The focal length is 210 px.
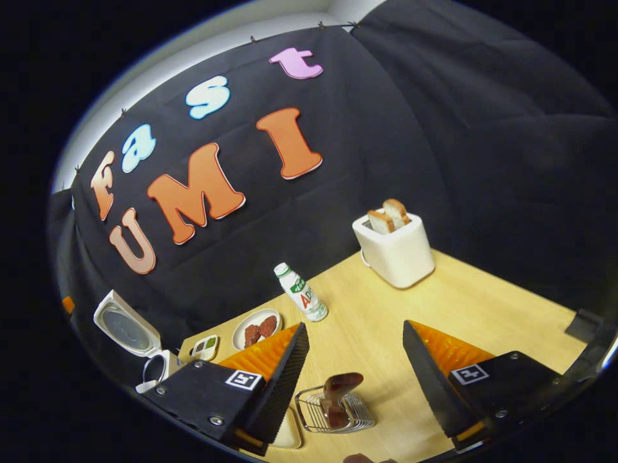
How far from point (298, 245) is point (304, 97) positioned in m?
0.668

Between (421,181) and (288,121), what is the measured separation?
61.9 cm

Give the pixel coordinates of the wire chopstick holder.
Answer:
[335,411]

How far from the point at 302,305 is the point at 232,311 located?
0.554m

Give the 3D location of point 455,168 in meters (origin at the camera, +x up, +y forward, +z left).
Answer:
(0.294, 0.633, -0.565)

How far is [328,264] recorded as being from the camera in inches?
33.35

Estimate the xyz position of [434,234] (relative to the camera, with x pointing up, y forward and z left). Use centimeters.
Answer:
(-1.4, 85.0, -58.9)

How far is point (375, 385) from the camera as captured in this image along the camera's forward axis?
9.72 inches

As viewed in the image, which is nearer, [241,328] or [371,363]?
[371,363]

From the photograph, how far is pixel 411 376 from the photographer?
228mm

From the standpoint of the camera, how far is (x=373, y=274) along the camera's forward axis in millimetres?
587

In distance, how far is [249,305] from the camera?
86.0 centimetres

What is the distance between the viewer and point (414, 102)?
0.632 metres

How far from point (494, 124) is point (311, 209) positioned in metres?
0.760

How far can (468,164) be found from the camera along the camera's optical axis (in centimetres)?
56.0

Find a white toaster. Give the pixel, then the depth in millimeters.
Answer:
[394,250], 401 millimeters

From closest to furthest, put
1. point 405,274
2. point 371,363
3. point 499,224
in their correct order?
point 371,363 → point 405,274 → point 499,224

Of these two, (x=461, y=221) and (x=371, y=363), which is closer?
(x=371, y=363)

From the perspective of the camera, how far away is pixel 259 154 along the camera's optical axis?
0.692 meters
